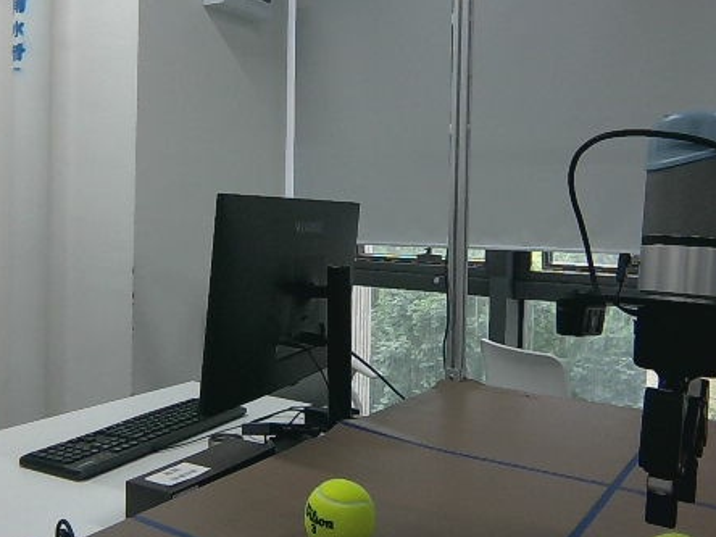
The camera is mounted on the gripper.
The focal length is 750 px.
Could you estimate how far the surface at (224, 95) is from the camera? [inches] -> 107.7 in.
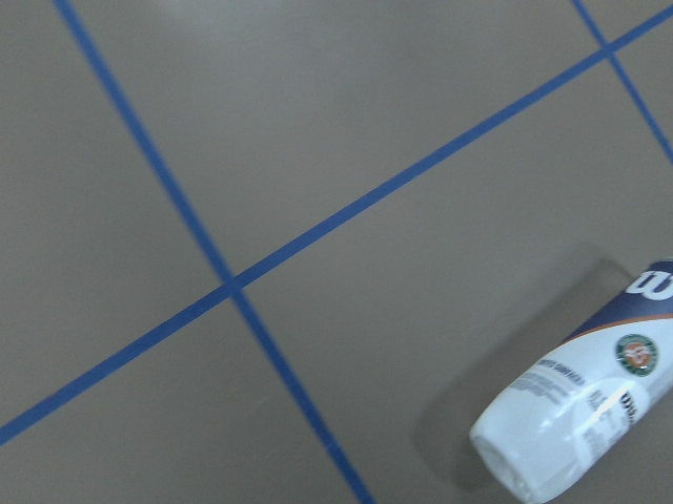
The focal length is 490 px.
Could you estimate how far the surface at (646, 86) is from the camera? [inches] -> 18.2 in.
